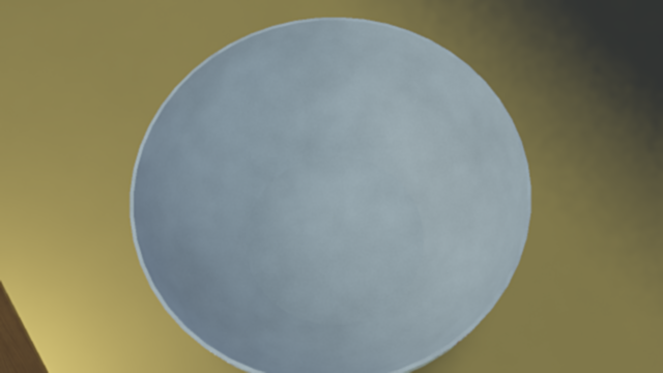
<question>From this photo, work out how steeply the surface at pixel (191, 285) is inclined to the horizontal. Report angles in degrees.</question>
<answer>60 degrees</answer>
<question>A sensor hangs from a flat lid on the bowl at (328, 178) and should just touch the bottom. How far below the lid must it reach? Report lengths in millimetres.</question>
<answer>75 millimeters</answer>
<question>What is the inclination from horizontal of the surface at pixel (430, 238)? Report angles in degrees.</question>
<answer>39 degrees</answer>
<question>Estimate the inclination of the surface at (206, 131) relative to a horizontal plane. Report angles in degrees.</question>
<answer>69 degrees</answer>
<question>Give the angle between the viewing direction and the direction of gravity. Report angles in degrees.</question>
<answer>24 degrees</answer>
